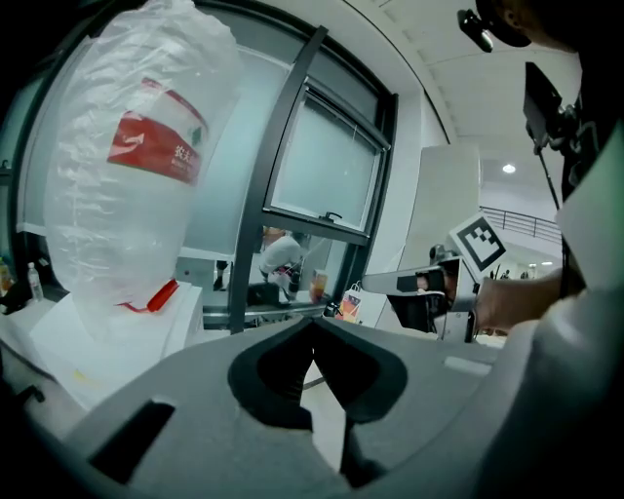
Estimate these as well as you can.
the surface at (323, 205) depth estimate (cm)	92.6
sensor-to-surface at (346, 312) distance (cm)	100.6
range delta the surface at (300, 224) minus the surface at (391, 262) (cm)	-18.7
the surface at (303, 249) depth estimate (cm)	107.7
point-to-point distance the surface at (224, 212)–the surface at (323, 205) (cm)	57.9
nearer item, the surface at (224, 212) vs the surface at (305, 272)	surface at (224, 212)
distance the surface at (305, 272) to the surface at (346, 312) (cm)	44.6
